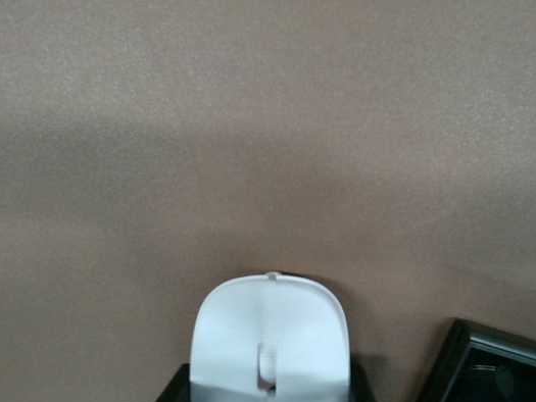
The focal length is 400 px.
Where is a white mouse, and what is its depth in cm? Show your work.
Location: (271, 344)
Opposite edges: (191, 381), (348, 381)
Size in pixels = 348 - 191 = 157 px
Real size ≈ 5.3 cm
Distance = focal length · real size / size in pixels = 400 · 5.3 / 157 = 13.5 cm
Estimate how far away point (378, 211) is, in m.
0.133
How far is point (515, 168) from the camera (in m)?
0.126
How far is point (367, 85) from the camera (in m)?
0.124
